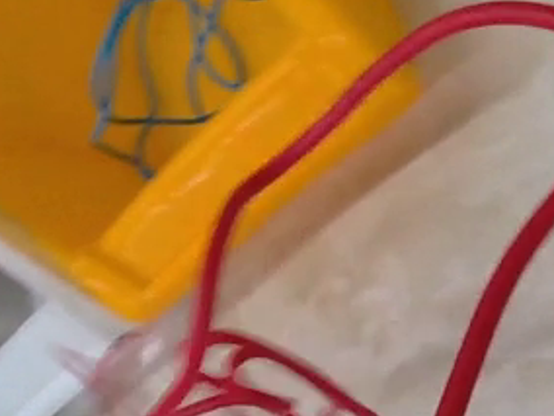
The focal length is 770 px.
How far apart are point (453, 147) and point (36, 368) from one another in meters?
0.161

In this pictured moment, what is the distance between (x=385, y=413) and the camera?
204 millimetres

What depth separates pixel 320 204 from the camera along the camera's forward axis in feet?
0.757

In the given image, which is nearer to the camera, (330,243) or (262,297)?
(330,243)

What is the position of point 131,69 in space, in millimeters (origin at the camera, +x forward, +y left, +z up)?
(292, 50, 48)

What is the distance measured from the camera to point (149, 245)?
0.222m

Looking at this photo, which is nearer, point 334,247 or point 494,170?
point 494,170

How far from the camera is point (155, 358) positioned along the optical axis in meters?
0.288

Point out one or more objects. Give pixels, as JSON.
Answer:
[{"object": "long red cable", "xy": [547, 215]}]

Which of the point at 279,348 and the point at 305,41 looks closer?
the point at 305,41

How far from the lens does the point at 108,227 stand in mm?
241

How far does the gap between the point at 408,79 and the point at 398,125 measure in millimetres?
38

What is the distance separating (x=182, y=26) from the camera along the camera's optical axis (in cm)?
28.2

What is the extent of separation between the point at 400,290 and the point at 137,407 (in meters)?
0.134

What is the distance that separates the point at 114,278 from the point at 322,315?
0.198ft

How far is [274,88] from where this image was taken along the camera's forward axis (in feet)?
0.608

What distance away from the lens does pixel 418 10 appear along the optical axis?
0.210 m

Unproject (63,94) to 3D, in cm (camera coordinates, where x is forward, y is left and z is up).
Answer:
(26.7, 6.7, 3.6)
